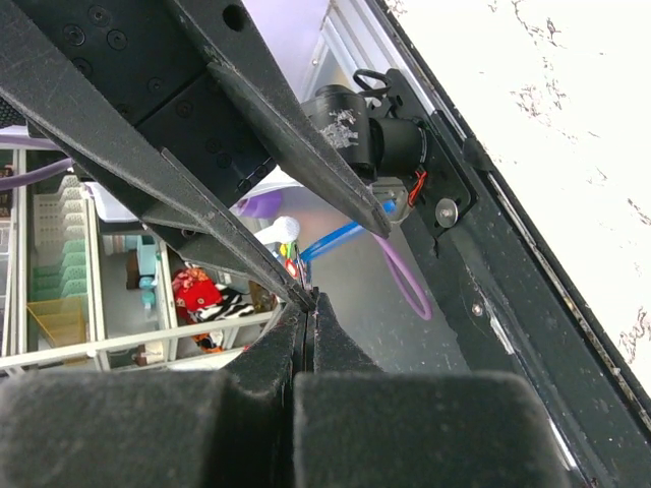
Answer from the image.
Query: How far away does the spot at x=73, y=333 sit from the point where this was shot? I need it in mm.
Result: The depth is 1795 millimetres.
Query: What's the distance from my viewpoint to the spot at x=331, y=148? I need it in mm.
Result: Its depth is about 121 millimetres.
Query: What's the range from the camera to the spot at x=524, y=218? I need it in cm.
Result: Close to 34.2 centimetres.
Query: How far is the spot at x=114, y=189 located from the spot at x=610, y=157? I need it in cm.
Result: About 30.6 centimetres, straight-line.
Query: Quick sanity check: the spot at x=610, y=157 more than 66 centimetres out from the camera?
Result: No.
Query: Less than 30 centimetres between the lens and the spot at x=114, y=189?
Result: Yes.
